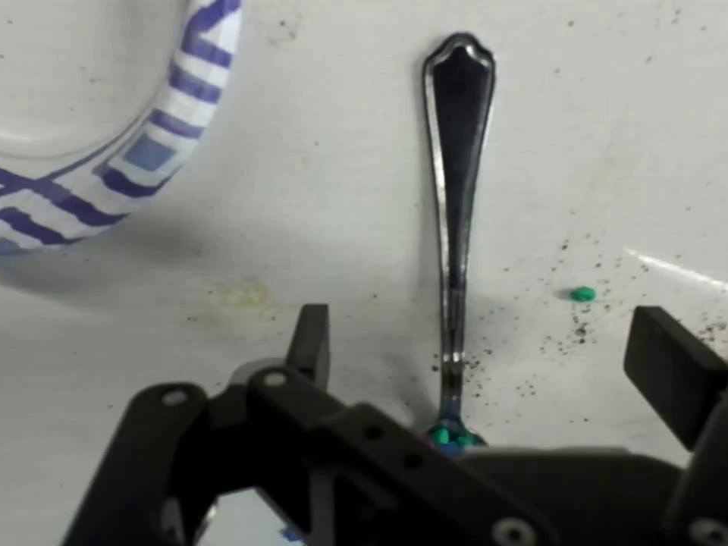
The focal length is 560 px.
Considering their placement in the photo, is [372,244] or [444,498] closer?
[444,498]

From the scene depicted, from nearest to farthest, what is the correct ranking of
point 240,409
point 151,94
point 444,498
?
point 444,498 < point 240,409 < point 151,94

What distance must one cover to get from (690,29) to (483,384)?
0.13 m

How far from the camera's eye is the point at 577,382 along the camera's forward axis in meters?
0.19

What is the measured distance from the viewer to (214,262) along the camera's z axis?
18.9cm

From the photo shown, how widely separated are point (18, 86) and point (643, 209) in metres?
0.20

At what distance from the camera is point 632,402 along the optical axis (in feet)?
0.64

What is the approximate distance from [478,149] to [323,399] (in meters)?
0.10

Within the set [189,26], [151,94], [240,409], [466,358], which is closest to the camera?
[240,409]

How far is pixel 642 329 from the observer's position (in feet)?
0.49

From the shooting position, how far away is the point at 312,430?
9.3 cm

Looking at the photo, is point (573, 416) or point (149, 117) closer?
point (149, 117)

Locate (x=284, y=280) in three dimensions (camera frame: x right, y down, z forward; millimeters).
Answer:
(-27, 3, 189)

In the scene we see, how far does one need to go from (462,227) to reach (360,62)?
0.06 m

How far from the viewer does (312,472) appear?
0.10 m

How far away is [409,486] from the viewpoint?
7.9cm

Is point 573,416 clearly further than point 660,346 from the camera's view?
Yes

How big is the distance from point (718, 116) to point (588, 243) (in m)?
0.05

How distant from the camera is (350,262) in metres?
0.19

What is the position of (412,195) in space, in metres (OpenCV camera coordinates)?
(0.016, -0.025, 0.179)

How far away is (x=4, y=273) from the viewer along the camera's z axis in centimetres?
19.4

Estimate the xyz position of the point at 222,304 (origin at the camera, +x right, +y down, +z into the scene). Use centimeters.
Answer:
(-4.9, 1.1, 19.3)

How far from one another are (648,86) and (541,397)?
4.23 inches
